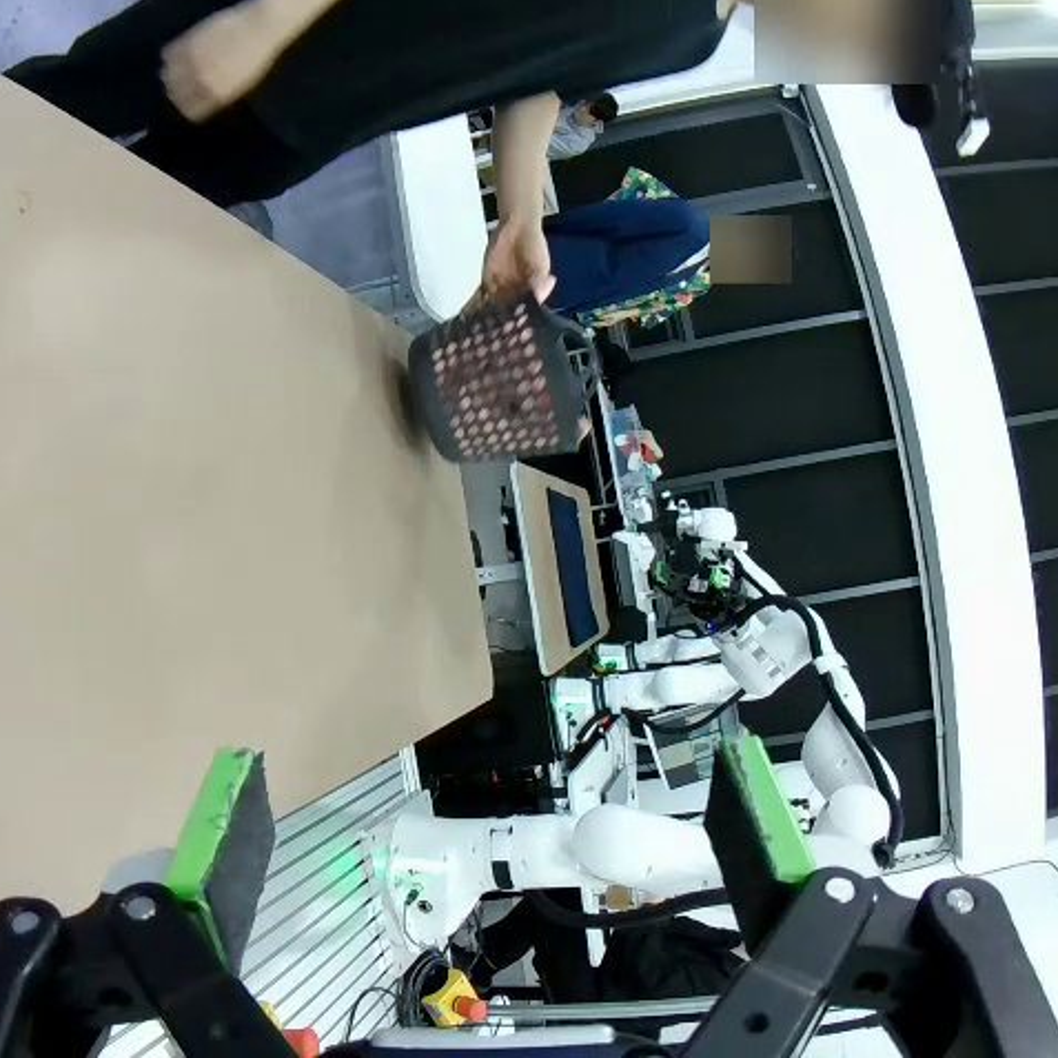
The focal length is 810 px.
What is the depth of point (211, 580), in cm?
64.9
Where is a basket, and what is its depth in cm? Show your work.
Location: (497, 387)
Opposite edges: (487, 299), (498, 459)
Span in pixels = √((498 - 487)² + (459 - 299)²) = 160 px
Actual span ≈ 21.5 cm
Depth = focal length × actual span / span in pixels = 810 × 21.5 / 160 = 108.8 cm
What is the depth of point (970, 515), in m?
4.175
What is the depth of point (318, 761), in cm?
75.7
